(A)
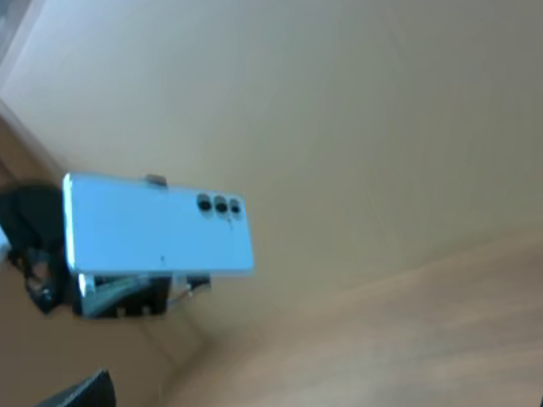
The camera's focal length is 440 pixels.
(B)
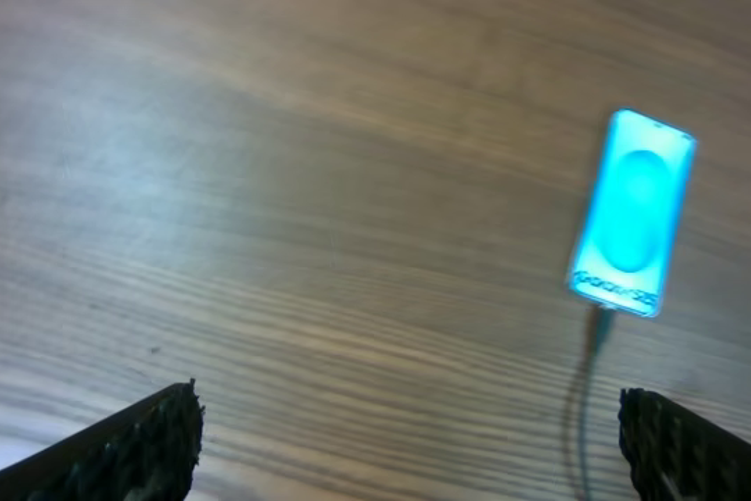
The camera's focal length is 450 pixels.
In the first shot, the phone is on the left.
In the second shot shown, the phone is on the right.
